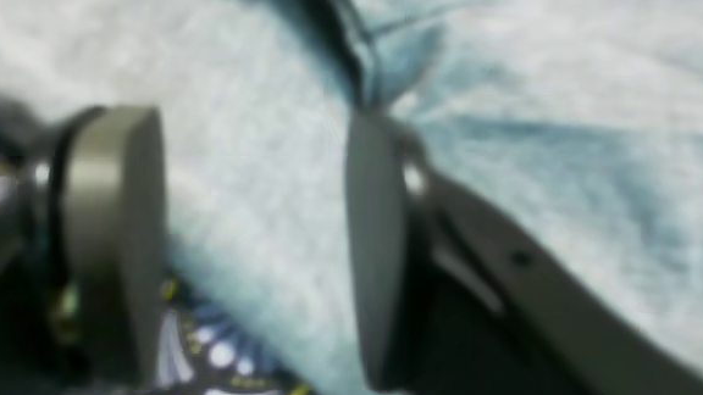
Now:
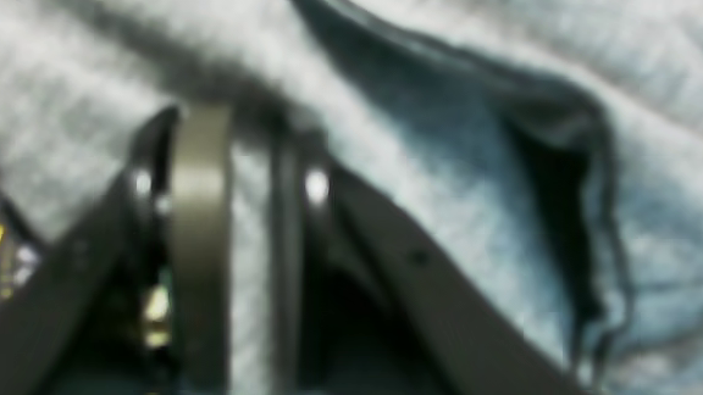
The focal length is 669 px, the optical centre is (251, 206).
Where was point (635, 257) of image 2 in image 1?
[362, 11]
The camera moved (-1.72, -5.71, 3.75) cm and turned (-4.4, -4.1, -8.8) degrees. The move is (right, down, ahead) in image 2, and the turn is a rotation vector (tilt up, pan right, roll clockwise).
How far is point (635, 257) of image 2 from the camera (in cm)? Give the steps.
In image 1: (362, 11)
Lens distortion: small
Without the rotation = (362, 11) rotated by (4.4, 4.1, 8.8) degrees = (449, -26)
Parallax in y = -26 - 257 = -283 px
Pixels from centre = -26 - 206 = -232 px
Depth = (focal length · move down - pixels from centre · move ahead) / parallax = (669 · (-5.71) - (-232) · 3.75) / (-283) = (-3819.99 - (-870)) / (-283) = -2949.99 / (-283) = 10.4 cm
